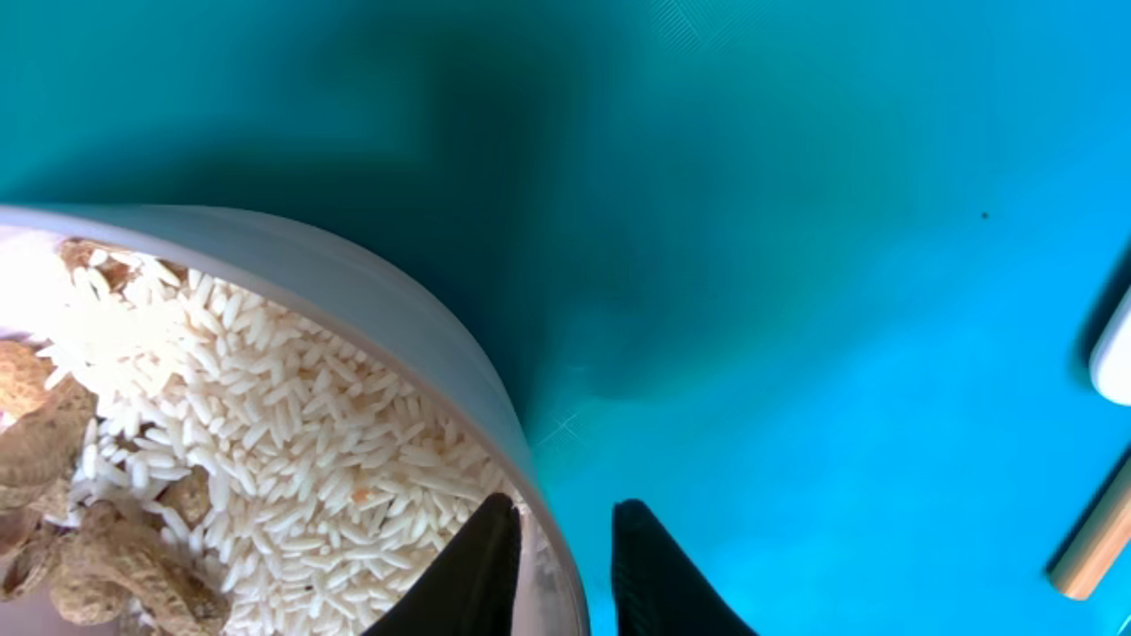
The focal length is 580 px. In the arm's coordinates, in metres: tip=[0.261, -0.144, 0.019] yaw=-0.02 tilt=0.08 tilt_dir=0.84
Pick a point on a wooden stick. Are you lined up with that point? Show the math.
Wooden stick: pixel (1098, 545)
Where the gripper would land: (556, 432)
Gap right in the picture ~ 0.130 m
Gap up in the picture ~ -0.033 m
Picture right, in the arm's axes = (cos(yaw), sin(yaw)) = (cos(-0.02), sin(-0.02)) = (1.000, -0.020)
Picture up, in the arm's axes = (-sin(yaw), cos(yaw)) = (0.020, 1.000)
Move = gap right * picture right + gap up * picture up = 0.130 * (1.000, -0.020) + (-0.033) * (0.020, 1.000) = (0.129, -0.036) m
New position = tip + move = (0.261, -0.144) + (0.129, -0.036) = (0.390, -0.180) m
Length of the move = sqrt(0.129**2 + (-0.036)**2) = 0.134 m
Lined up (within 0.02 m)? 0.134 >= 0.02, so no
